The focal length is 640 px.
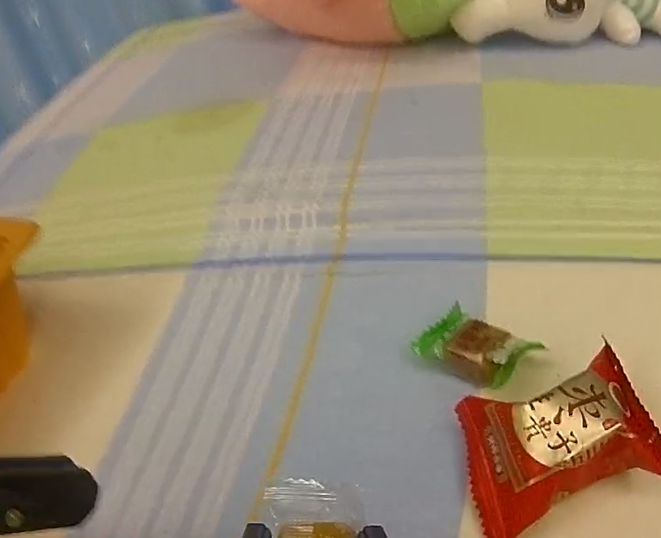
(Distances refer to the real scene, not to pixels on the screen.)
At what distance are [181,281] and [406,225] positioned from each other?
115 mm

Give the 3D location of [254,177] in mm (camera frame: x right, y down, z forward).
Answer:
(-44, -55, 379)

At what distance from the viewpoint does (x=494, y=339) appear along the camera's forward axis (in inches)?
9.18

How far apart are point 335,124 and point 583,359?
0.234 metres

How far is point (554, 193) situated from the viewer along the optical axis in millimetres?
311

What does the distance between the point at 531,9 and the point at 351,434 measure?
0.338 m

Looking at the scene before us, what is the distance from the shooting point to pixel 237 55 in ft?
1.806

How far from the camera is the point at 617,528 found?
179mm

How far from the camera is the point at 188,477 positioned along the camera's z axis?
230 millimetres

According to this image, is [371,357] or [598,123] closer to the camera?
[371,357]

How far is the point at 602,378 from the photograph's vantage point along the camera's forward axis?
7.51 inches

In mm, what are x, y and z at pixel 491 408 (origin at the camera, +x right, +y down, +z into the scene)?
(51, 43, 198)

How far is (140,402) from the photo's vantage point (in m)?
0.265

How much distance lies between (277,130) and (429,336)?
222 mm

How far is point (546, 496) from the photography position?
0.589 ft

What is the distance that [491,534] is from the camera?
184mm

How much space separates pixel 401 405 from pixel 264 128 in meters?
0.250

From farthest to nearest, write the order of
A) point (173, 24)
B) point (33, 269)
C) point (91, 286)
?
point (173, 24), point (33, 269), point (91, 286)

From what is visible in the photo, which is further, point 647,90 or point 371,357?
point 647,90

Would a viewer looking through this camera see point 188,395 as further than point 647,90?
No

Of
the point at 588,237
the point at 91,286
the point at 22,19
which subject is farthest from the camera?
the point at 22,19

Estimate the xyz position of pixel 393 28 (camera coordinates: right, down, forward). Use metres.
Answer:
(0.047, -0.179, 0.453)

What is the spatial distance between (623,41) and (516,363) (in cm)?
32.8
